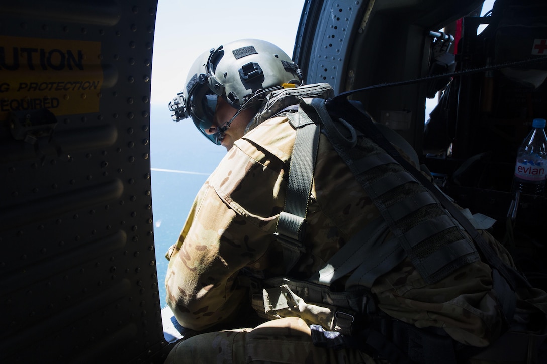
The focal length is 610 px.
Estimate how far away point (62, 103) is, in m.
0.86
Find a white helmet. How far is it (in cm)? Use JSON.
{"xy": [232, 81], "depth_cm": 130.8}
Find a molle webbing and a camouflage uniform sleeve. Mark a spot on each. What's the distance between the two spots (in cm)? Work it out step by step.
Molle webbing: pixel (402, 213), depth ≈ 98.2 cm
Camouflage uniform sleeve: pixel (228, 233), depth ≈ 104.3 cm
Gap across the image ≈ 28.8 cm
Depth gap = 104.3 − 98.2 = 6.1 cm
Total distance = √(gap across the image² + depth gap²) = √(28.8² + 6.1²) = 29.4 cm
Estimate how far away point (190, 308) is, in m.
1.10
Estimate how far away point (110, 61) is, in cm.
88.9
